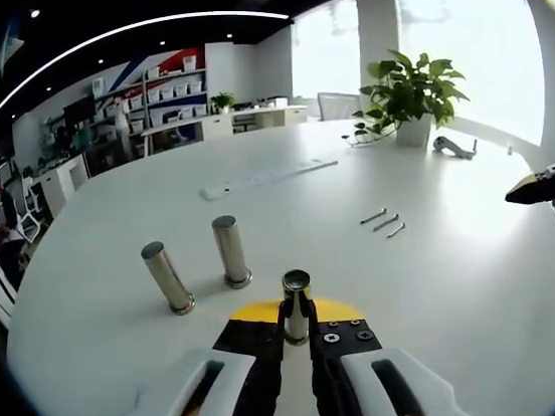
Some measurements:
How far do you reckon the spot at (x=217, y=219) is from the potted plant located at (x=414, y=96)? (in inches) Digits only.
27.7
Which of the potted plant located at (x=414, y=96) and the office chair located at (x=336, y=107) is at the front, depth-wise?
potted plant
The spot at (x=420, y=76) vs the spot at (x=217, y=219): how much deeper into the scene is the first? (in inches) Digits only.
13.4
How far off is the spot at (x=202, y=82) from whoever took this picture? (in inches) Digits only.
168.9
